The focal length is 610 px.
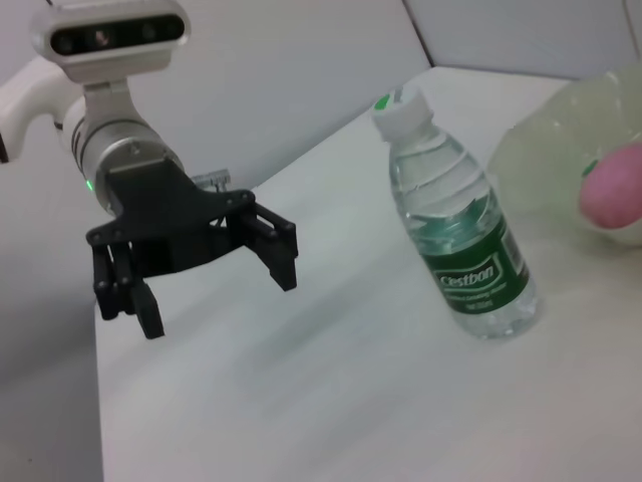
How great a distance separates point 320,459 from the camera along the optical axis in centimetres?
41.1

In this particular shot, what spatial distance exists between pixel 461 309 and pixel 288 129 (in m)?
0.564

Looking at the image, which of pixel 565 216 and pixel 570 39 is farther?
pixel 570 39

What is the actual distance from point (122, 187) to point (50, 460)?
2.394 feet

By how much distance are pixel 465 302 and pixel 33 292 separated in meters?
0.646

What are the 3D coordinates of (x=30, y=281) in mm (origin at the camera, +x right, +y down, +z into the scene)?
(-396, 52, 817)

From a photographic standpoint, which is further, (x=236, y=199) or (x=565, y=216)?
(x=565, y=216)

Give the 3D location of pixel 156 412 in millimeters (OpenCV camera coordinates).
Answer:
(-155, 154, 555)

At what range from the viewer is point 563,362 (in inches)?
14.75

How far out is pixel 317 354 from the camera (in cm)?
50.3

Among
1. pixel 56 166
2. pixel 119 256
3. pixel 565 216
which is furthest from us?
pixel 56 166

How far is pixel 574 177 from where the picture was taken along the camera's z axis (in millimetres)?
499

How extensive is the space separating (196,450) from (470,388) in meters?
0.228

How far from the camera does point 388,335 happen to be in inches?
18.77

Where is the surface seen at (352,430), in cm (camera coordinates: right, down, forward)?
(1.7, 12.8, 41.6)

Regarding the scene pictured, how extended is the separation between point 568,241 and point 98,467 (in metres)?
0.806

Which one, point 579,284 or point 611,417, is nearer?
point 611,417

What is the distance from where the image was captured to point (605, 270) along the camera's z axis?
418mm

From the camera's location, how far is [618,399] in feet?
1.106

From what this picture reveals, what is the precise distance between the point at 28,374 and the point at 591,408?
30.57 inches

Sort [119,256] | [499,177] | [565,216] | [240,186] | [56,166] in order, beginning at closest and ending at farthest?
[119,256] < [565,216] < [499,177] < [56,166] < [240,186]

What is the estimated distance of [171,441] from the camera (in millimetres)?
510

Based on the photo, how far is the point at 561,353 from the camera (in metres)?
0.381
